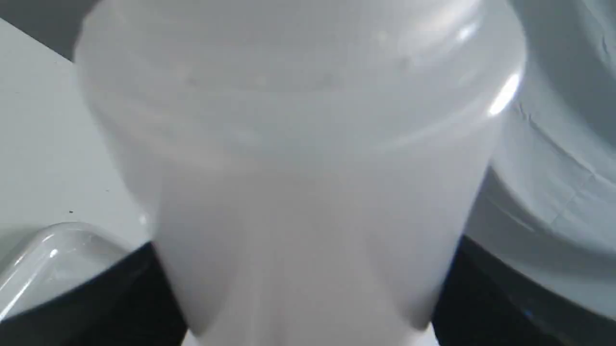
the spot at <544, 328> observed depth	6.6 centimeters
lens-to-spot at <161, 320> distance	9.4 centimeters
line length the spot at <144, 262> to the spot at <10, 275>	20.6 centimeters
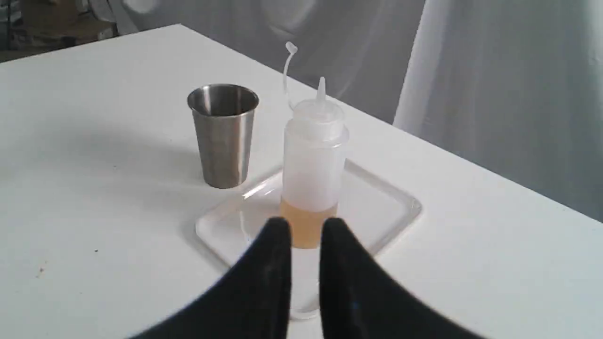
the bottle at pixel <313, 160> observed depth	44.0 centimeters
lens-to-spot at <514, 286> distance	50.3 centimeters
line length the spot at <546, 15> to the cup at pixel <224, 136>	96.6 centimeters
